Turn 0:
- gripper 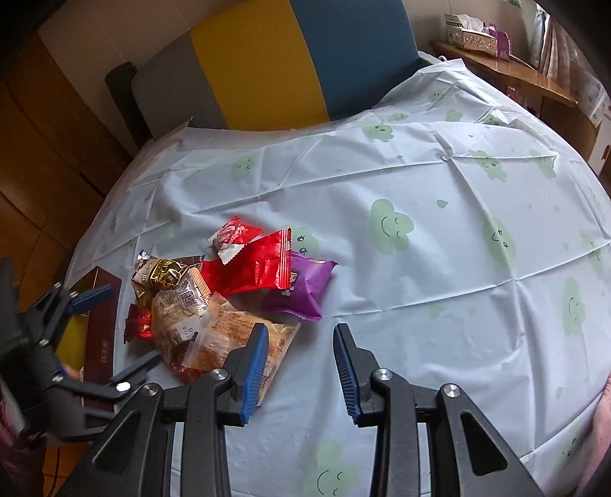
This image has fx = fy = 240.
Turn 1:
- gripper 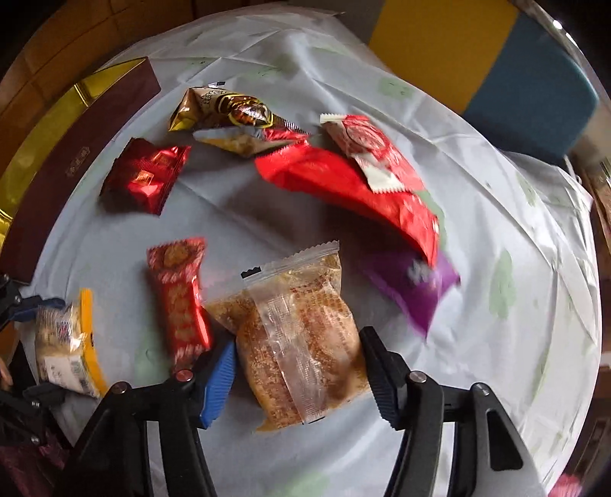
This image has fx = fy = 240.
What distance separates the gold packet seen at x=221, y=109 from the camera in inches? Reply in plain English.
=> The camera is 4.8 in from the gold packet seen at x=221, y=109.
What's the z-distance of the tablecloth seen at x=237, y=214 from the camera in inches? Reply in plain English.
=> I'd estimate 5.6 in.
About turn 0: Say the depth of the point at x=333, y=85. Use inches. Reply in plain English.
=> 24.1 in.
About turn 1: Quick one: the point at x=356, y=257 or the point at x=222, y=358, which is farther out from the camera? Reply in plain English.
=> The point at x=356, y=257, by depth.
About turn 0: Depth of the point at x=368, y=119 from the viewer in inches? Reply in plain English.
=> I'd say 20.2 in.
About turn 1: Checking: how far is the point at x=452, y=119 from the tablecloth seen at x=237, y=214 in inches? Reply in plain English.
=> Estimated: 11.0 in.
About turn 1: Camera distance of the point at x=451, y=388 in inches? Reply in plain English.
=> 2.7 in from the camera.
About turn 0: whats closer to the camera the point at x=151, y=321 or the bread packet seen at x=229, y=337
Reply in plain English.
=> the bread packet seen at x=229, y=337
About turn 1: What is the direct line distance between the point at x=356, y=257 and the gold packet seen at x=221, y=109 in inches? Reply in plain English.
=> ~5.2 in
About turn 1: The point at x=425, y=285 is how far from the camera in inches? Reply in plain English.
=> I'd estimate 4.4 in.
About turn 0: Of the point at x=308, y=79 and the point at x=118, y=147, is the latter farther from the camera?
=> Yep
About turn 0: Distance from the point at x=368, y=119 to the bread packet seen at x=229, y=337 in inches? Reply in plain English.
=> Just about 23.9 in.
